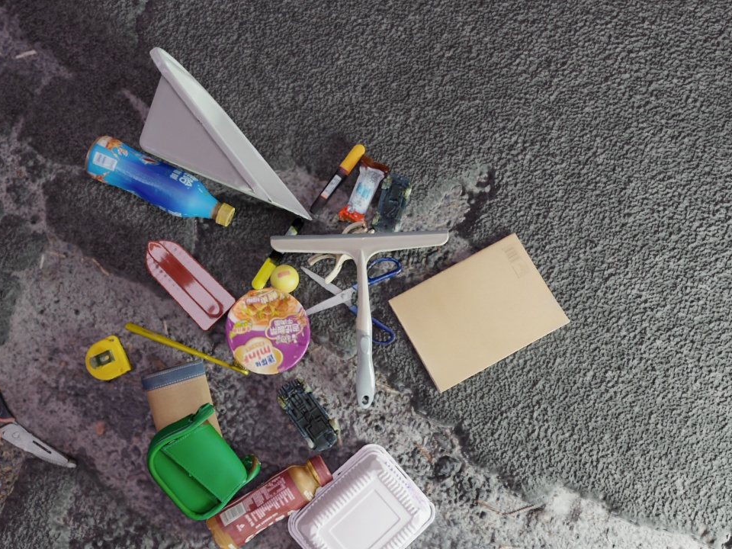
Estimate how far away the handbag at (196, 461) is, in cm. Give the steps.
Edge pixels: (161, 429), (225, 505)
Actual size parallel to the image plane ≈ 13.3 cm
Size in pixels = sqrt((225 - 161)^2 + (505 - 429)^2) = 99 px
Focal length ≈ 700 px
Depth = focal length * actual size / size in pixels = 700 * 13.3 / 99 = 94.0 cm
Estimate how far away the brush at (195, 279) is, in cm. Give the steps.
Edge pixels: (147, 242), (221, 316)
Actual size parallel to the image plane ≈ 14.6 cm
Size in pixels = sqrt((221 - 147)^2 + (316 - 242)^2) = 105 px
Depth = focal length * actual size / size in pixels = 700 * 14.6 / 105 = 97.3 cm
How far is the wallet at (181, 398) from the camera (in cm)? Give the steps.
Edge pixels: (201, 360), (221, 436)
Actual size parallel to the image plane ≈ 10.9 cm
Size in pixels = sqrt((221 - 201)^2 + (436 - 360)^2) = 79 px
Depth = focal length * actual size / size in pixels = 700 * 10.9 / 79 = 96.6 cm
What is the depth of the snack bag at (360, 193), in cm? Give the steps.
Edge pixels: (376, 162), (347, 222)
Actual size parallel to the image plane ≈ 9.7 cm
Size in pixels = sqrt((376 - 347)^2 + (222 - 162)^2) = 67 px
Depth = focal length * actual size / size in pixels = 700 * 9.7 / 67 = 101.3 cm
